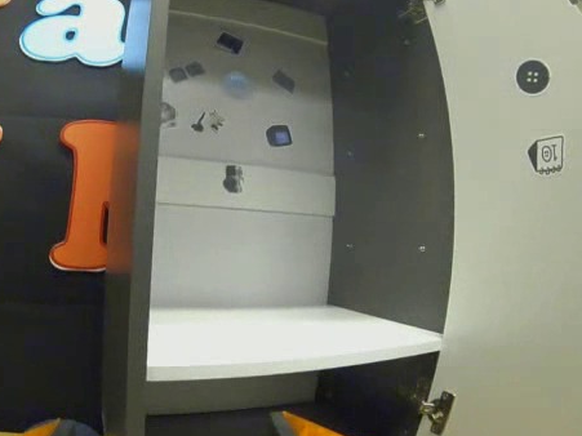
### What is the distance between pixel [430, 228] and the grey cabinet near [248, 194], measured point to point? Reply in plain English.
The grey cabinet near [248, 194] lies at a distance from pixel [430, 228] of about 26.9 centimetres.

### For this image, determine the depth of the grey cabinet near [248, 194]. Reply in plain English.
The z-distance from the camera to the grey cabinet near [248, 194] is 61.0 centimetres.

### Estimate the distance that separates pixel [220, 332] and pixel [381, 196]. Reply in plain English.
Going straight from pixel [220, 332] to pixel [381, 196] covers 31.4 centimetres.

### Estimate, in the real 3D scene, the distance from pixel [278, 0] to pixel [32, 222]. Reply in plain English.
The distance separating pixel [278, 0] and pixel [32, 222] is roughly 62.8 centimetres.

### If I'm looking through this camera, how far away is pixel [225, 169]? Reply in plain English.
The camera sees pixel [225, 169] at a depth of 60.0 centimetres.

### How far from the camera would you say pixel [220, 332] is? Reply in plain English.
Along the camera's viewing axis, pixel [220, 332] is 41.6 centimetres out.

